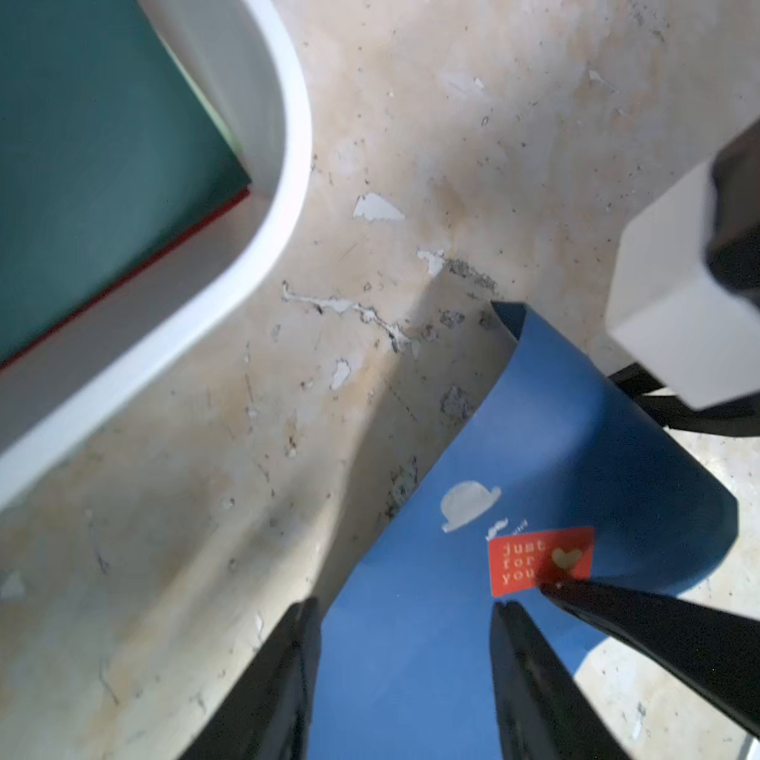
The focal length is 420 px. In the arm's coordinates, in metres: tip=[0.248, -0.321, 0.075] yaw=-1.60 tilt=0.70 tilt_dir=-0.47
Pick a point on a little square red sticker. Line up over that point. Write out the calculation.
Little square red sticker: pixel (552, 555)
Spot straight below the gripper: (363, 564)
Gap right in the image ≈ 0.065 m
Gap up in the image ≈ 0.001 m
Image right, in the arm's axes = (cos(yaw), sin(yaw)) = (cos(-1.60), sin(-1.60)) = (-0.029, -1.000)
Image up, in the arm's axes = (-sin(yaw), cos(yaw)) = (1.000, -0.029)
Move = gap right × image right + gap up × image up = 0.065 × (-0.029, -1.000) + 0.001 × (1.000, -0.029) = (-0.001, -0.065) m
Goal = tip + move = (0.248, -0.321) + (-0.001, -0.065) = (0.247, -0.386) m
Length of the move = √((-0.001)² + (-0.065)²) = 0.065 m
Lined up before moving (within 0.02 m)? 0.065 ≥ 0.02, so no
